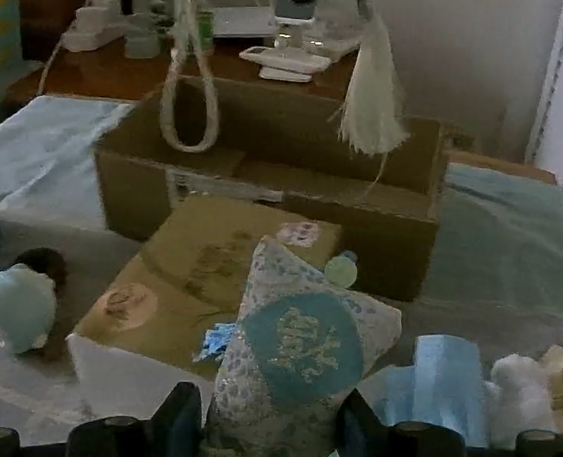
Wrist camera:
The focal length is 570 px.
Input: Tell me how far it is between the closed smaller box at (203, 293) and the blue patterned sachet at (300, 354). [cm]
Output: 13.7
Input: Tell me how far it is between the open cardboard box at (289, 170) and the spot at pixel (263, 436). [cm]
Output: 35.1
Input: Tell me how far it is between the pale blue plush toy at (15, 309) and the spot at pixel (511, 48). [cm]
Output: 93.0
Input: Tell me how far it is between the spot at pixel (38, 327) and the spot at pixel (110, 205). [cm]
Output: 11.3
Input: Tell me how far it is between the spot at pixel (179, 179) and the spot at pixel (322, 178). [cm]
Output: 14.3
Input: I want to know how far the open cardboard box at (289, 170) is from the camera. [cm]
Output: 46.3
